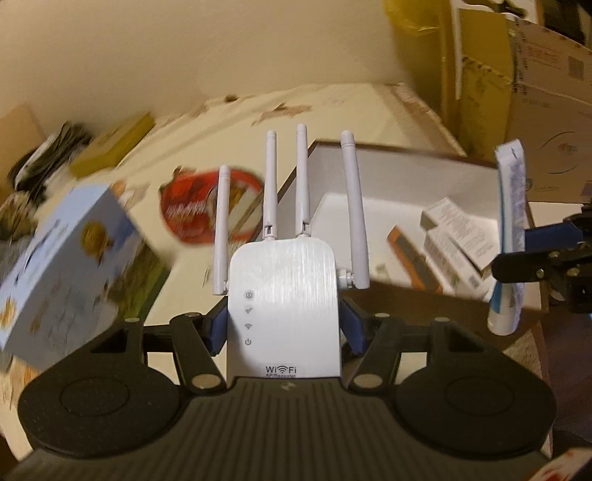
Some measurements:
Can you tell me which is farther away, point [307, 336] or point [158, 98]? point [158, 98]
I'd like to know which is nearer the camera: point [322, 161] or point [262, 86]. point [322, 161]
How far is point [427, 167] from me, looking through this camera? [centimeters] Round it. 39 centimeters
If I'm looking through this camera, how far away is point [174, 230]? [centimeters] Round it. 49 centimeters
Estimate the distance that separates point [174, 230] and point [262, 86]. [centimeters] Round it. 79 centimeters
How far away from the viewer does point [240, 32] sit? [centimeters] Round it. 83 centimeters
